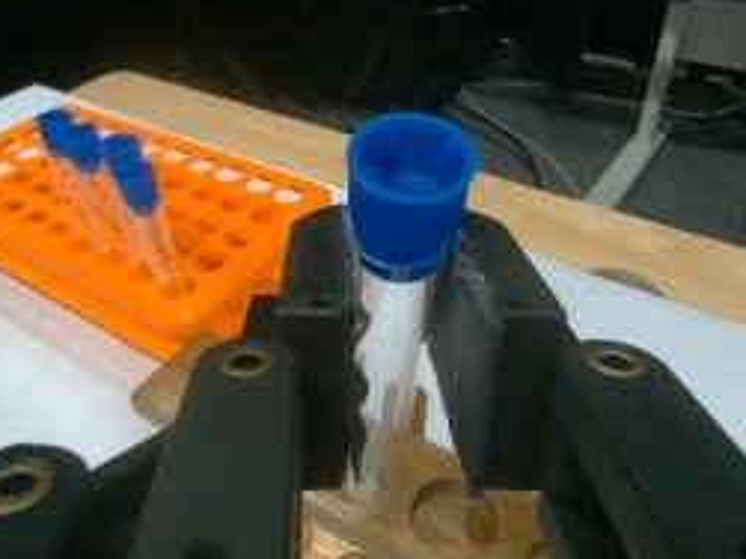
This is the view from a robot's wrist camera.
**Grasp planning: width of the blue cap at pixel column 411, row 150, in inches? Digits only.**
0.5

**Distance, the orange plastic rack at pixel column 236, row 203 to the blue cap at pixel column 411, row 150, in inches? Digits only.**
11.8

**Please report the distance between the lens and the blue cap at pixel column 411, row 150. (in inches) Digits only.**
2.8

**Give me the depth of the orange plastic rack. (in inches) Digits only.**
14.4

